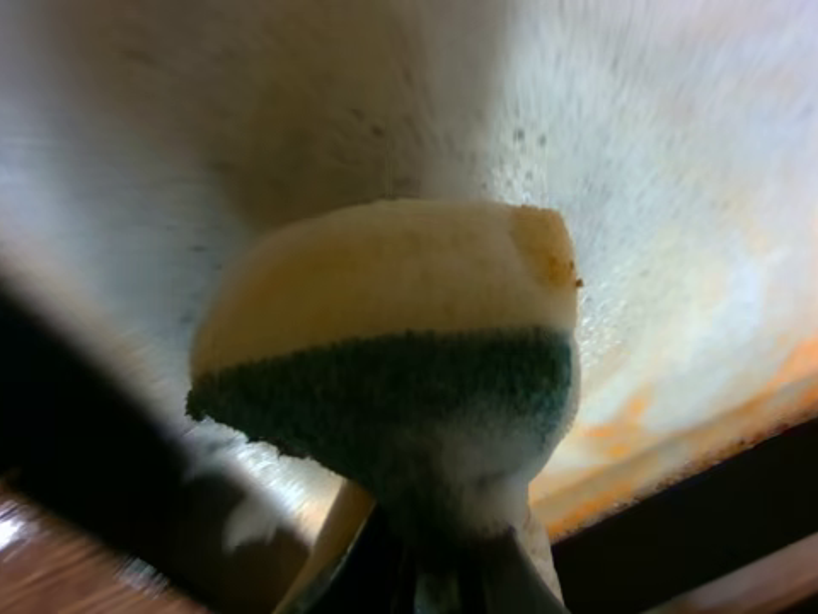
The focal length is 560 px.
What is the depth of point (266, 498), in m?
0.143
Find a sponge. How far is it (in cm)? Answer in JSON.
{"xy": [384, 355], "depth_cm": 7.4}
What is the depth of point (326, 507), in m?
0.151
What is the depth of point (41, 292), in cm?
10.0
